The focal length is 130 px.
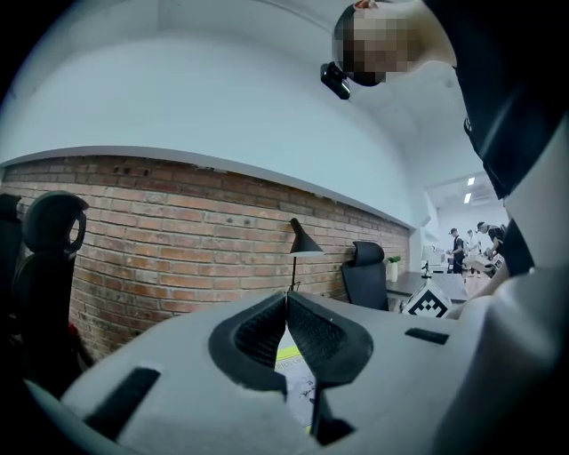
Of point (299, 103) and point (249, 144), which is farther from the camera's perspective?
point (299, 103)

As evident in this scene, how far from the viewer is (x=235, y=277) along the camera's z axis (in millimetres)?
590

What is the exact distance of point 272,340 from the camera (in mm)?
84

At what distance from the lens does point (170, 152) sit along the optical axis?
41.3 cm

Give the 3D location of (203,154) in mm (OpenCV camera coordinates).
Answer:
(-327, -296, 457)

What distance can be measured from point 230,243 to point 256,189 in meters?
0.307

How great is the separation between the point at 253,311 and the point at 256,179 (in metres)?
0.711

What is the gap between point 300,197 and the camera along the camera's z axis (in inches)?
32.20

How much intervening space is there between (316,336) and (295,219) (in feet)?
2.257

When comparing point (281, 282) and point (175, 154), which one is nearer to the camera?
point (175, 154)

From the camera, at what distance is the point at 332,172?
2.548 feet

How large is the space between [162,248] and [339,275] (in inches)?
41.37

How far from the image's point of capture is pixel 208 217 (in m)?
0.571

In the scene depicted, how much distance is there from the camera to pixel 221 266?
570mm

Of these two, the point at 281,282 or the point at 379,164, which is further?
the point at 379,164

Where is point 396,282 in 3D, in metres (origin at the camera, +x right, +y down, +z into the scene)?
(1.143, 0.564, 1.077)

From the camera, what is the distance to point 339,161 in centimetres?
82.7
